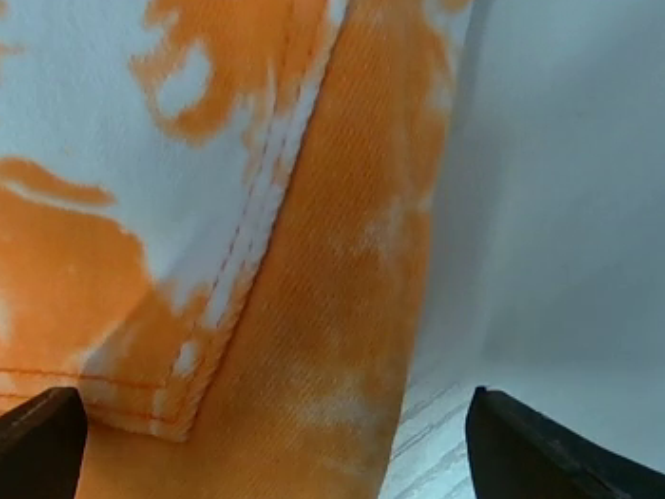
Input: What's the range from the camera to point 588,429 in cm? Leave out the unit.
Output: 15.2
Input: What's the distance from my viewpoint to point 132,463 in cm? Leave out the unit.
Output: 14.7
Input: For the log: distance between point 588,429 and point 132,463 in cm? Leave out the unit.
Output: 9.2
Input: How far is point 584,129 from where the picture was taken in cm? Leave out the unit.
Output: 13.9
